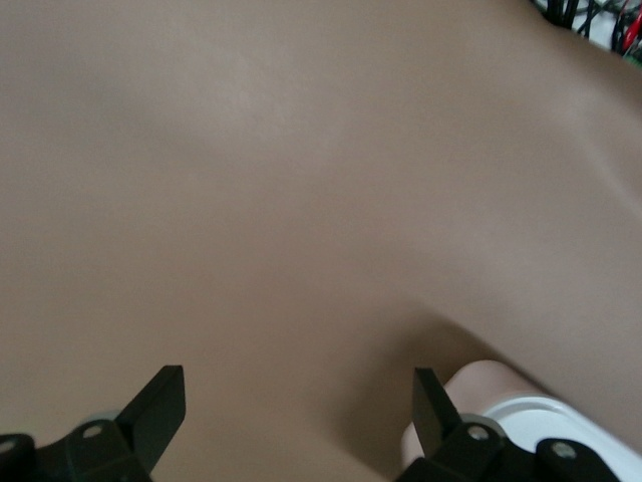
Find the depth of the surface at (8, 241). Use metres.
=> 0.560 meters
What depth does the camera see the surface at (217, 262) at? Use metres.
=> 0.539 meters
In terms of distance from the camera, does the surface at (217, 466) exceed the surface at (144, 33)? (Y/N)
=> Y
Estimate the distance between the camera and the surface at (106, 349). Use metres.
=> 0.574 meters
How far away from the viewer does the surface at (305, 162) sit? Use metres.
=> 0.506 meters
